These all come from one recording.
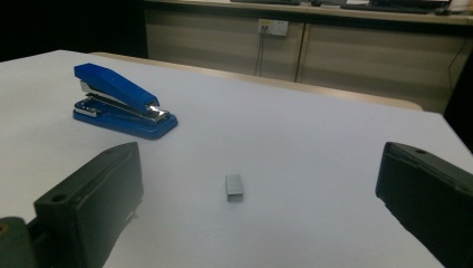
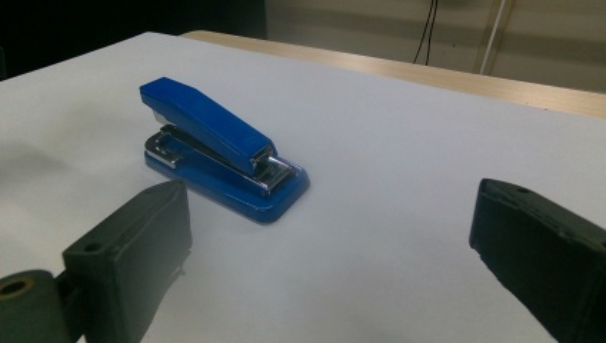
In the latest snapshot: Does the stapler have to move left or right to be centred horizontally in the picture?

Right.

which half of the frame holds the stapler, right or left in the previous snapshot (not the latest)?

Left.

